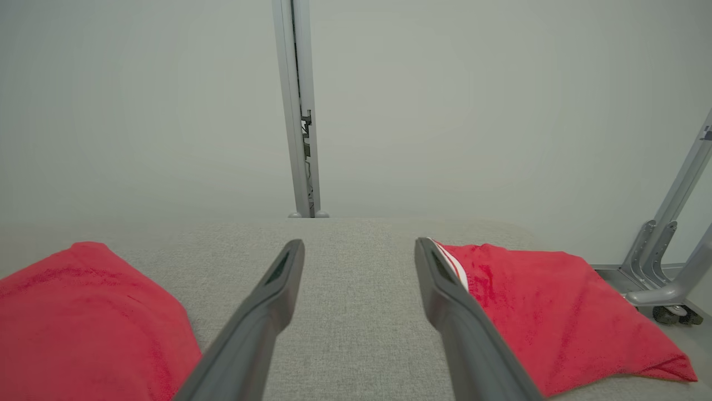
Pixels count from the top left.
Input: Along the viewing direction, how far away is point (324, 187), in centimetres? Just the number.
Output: 73.8
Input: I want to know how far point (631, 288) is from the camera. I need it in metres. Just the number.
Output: 0.801
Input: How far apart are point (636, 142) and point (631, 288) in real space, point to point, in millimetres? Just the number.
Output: 448
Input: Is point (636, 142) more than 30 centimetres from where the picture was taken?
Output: yes
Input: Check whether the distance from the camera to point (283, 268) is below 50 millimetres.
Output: no
